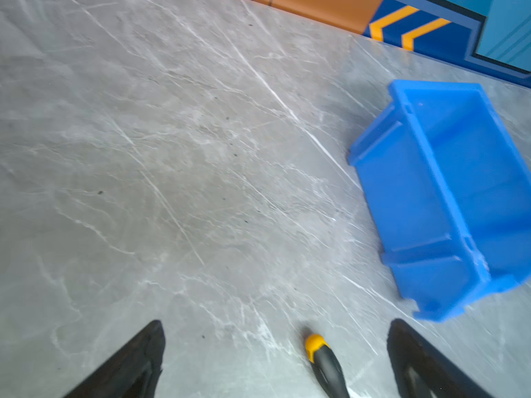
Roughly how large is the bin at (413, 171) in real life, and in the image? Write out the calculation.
True span: about 24.8 cm
Edges: (391, 102), (499, 292)
Span in the image = sqrt((499 - 391)^2 + (292 - 102)^2) = 219 px
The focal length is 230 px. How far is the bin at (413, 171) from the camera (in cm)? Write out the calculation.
Depth = focal length * true span / span in the image = 230 * 24.8 / 219 = 26.0 cm
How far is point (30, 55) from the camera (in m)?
0.261
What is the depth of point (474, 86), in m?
0.297
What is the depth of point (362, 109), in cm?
38.9
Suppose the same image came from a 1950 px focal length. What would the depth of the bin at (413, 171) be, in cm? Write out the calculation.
Depth = focal length * true span / span in the image = 1950 * 24.8 / 219 = 220.8 cm
